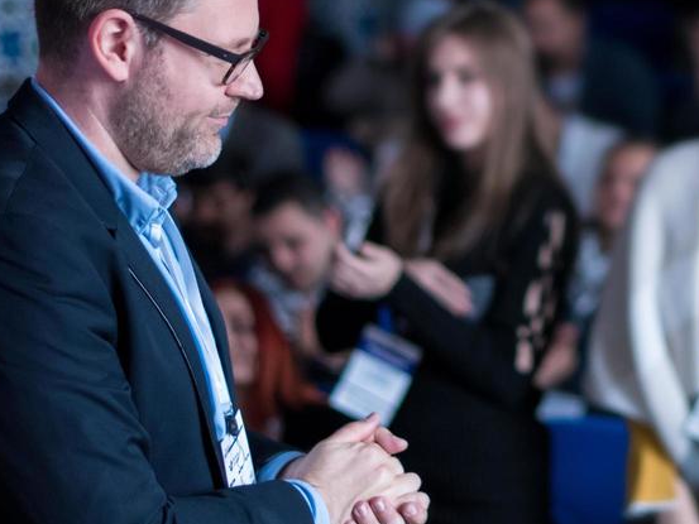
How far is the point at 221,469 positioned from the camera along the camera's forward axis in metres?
2.04

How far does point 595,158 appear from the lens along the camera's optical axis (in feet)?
19.1

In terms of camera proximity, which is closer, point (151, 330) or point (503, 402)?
point (151, 330)

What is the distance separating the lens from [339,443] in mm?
2066

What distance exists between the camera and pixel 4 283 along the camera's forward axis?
183cm

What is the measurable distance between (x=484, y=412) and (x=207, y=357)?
1451 mm

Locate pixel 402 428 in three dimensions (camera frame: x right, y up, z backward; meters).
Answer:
(0.09, -0.28, -3.42)

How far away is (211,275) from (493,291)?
156 cm

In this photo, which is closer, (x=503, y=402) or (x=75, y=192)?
(x=75, y=192)

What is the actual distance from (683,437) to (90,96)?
1569 millimetres

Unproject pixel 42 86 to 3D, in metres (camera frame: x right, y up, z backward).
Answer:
(-0.29, 0.17, -1.97)

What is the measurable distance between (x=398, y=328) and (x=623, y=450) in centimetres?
76

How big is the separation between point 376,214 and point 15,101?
1663 millimetres

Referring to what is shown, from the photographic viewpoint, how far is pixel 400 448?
214 cm

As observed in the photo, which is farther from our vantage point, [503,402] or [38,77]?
[503,402]

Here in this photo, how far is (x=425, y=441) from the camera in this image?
3418 millimetres

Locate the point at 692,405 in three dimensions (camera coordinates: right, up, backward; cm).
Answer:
(55, -23, -326)

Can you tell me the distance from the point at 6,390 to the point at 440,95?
1.74 metres

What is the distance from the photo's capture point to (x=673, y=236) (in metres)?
3.30

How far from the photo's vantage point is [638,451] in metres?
3.29

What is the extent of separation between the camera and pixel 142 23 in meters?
1.91
